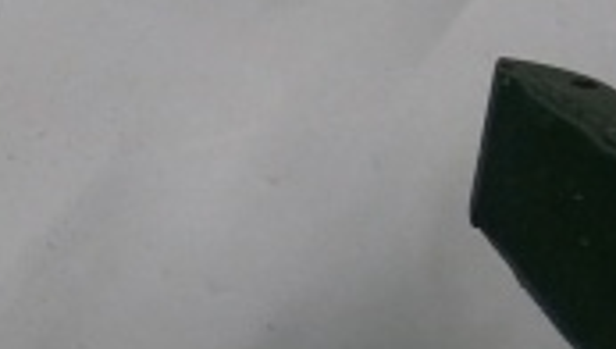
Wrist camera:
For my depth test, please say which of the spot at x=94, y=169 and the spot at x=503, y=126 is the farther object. the spot at x=94, y=169
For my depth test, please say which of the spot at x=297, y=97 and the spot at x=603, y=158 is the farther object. the spot at x=297, y=97
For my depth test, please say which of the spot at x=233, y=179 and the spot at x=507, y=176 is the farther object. the spot at x=233, y=179
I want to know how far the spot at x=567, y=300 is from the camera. 9.7 centimeters
